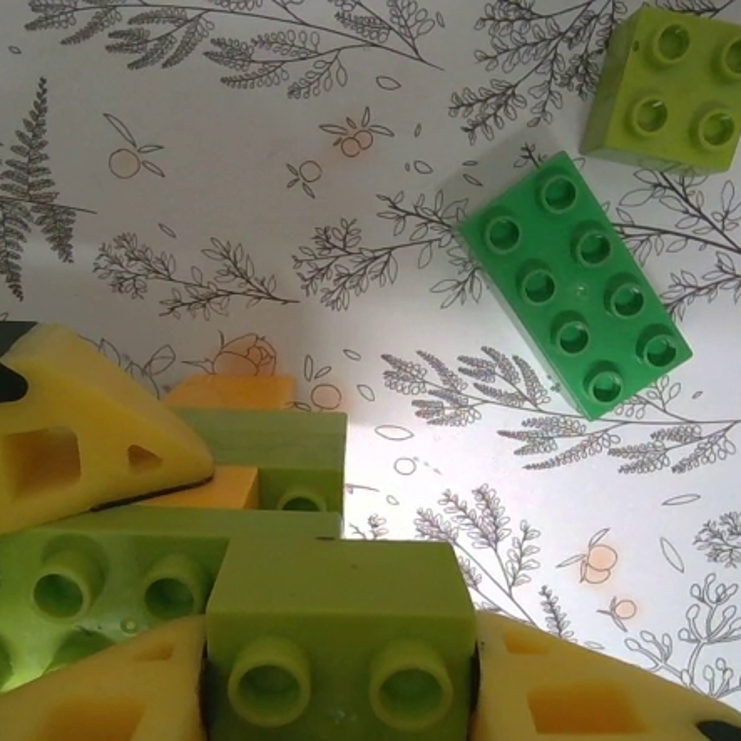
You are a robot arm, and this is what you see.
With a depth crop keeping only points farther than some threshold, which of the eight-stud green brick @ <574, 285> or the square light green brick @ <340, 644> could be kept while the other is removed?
the eight-stud green brick
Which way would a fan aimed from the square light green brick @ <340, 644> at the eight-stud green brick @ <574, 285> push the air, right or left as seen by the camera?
right
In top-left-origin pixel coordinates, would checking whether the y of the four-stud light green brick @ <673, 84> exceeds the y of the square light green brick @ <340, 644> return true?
no
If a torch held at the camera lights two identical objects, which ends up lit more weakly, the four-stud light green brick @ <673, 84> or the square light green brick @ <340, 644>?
the four-stud light green brick
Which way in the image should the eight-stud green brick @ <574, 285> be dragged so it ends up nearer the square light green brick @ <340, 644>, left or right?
left
